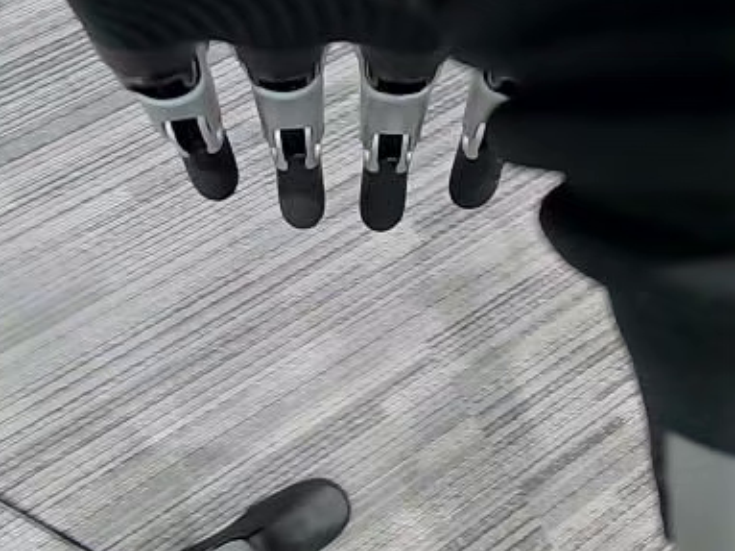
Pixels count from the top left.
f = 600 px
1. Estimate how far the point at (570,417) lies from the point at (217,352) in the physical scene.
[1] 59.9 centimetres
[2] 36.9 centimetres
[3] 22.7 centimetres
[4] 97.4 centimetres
2
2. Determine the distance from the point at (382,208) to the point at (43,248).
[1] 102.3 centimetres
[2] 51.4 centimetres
2
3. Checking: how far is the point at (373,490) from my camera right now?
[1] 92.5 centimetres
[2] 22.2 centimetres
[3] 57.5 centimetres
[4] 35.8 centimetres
3
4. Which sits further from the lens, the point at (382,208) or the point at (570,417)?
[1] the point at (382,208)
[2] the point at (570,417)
2
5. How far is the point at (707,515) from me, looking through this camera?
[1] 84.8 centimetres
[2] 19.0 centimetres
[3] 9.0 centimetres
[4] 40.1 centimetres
3
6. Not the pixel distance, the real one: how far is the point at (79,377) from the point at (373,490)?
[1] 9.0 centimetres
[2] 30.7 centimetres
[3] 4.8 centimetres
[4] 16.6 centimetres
2
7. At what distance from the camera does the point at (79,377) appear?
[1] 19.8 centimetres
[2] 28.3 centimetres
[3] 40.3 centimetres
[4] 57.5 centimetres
4
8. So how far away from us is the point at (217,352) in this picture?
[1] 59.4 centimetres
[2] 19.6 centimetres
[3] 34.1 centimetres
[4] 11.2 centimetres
1
